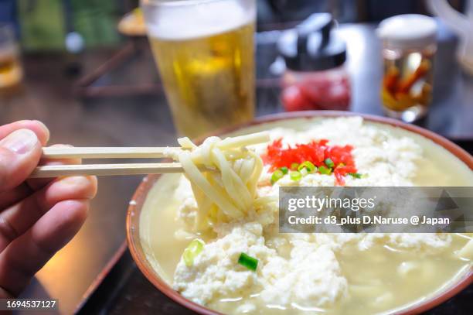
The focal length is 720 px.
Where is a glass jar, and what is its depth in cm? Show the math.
Position in the image: (407, 65)
Edges: (405, 121), (410, 15)
Size in pixels = sqrt((410 - 405)**2 + (121 - 15)**2) = 106 px
Actual size ~ 10.0 cm
Depth = focal length * actual size / size in pixels = 720 * 10.0 / 106 = 67.9 cm
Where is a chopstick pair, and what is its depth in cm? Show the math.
Position in the image: (129, 155)
Edges: (32, 173), (268, 138)
Size in pixels = sqrt((268 - 32)**2 + (173 - 138)**2) = 239 px
Actual size ~ 16.3 cm
Depth = focal length * actual size / size in pixels = 720 * 16.3 / 239 = 49.1 cm
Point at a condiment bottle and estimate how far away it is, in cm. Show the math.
Position in the image: (314, 66)
Edges: (311, 15), (318, 108)
Size in pixels = sqrt((318 - 311)**2 + (108 - 15)**2) = 93 px
Actual size ~ 8.6 cm
Depth = focal length * actual size / size in pixels = 720 * 8.6 / 93 = 66.6 cm
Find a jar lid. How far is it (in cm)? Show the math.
Position in the image: (312, 45)
Edges: (278, 49), (344, 41)
Size in pixels = sqrt((344 - 278)**2 + (49 - 41)**2) = 66 px
Actual size ~ 6.0 cm
Depth = focal length * actual size / size in pixels = 720 * 6.0 / 66 = 65.5 cm
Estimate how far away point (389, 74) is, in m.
0.68
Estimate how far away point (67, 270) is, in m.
0.55
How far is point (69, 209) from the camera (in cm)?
49.4
